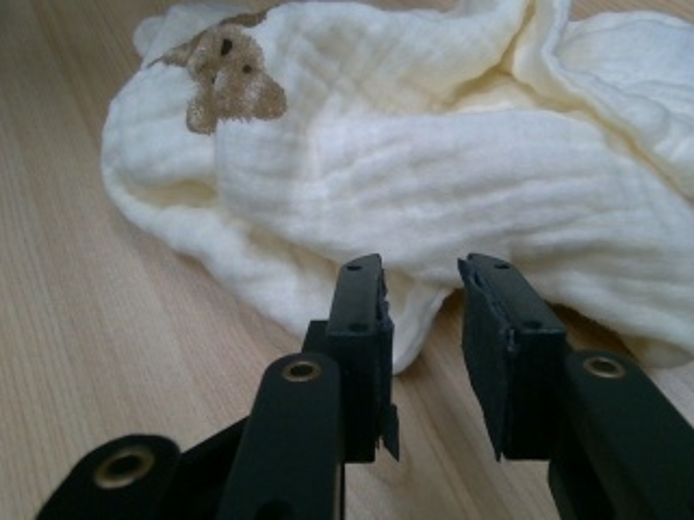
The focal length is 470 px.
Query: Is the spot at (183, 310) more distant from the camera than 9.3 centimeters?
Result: yes
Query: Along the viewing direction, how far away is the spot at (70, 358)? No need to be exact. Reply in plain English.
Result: Roughly 15 centimeters.
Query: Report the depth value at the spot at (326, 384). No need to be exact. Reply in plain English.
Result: It's 6 centimeters away.
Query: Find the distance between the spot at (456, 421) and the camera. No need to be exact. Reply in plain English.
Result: Maybe 12 centimeters.
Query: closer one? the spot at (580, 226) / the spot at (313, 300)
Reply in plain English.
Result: That would be the spot at (580, 226).
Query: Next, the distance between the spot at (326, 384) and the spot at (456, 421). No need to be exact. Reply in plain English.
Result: Around 7 centimeters, point to point.
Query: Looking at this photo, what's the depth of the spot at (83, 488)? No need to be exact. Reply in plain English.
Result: Close to 6 centimeters.
